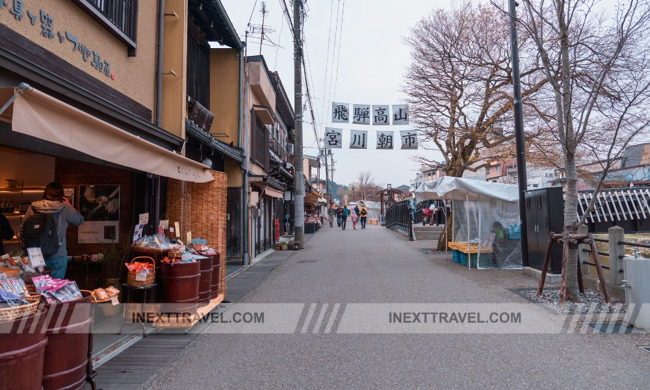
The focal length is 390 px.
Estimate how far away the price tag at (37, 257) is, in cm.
388.6
